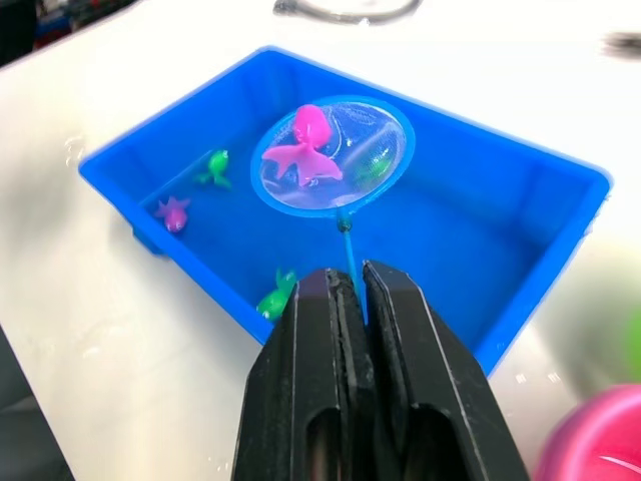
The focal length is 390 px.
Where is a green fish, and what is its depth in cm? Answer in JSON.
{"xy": [272, 305], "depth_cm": 26.0}
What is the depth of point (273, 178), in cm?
19.1
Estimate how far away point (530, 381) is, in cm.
23.1
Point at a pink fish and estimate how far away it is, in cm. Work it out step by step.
Pixel: (312, 130)
Endpoints: (262, 157), (328, 140)
Size in pixels = √((328 − 262)² + (157 − 140)²) = 68 px
Actual size ≈ 3.5 cm
Depth = focal length × actual size / size in pixels = 390 × 3.5 / 68 = 20.1 cm
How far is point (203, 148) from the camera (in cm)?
35.9
